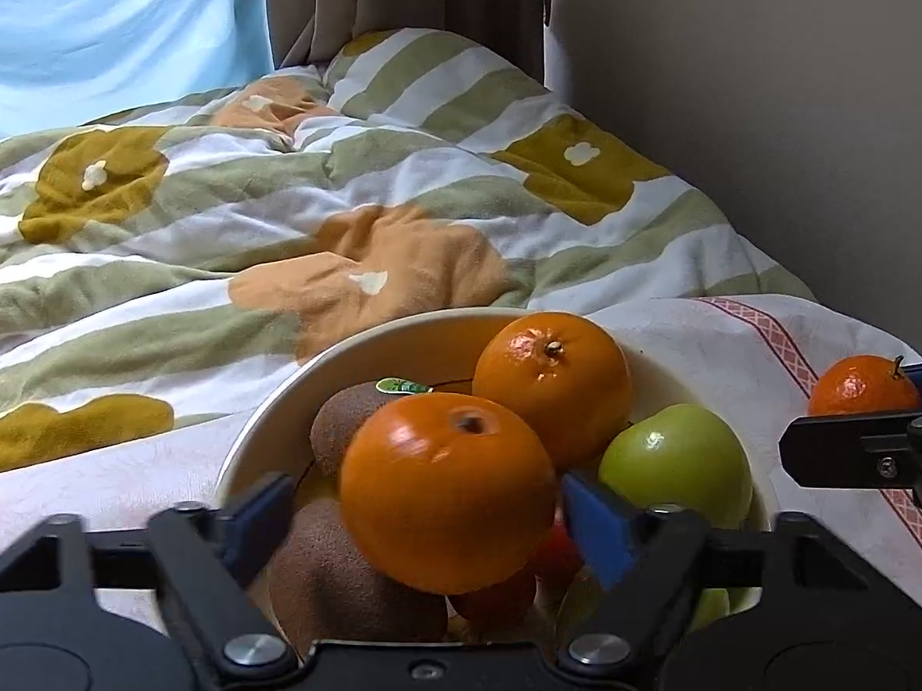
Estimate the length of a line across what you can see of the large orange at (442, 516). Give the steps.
Actual span ~ 4.7 cm
Edges: (430, 592), (463, 395)
Span in the image = sqrt((463 - 430)**2 + (592 - 395)**2) = 200 px
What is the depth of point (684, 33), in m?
0.805
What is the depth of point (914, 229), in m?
0.533
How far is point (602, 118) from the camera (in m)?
1.093
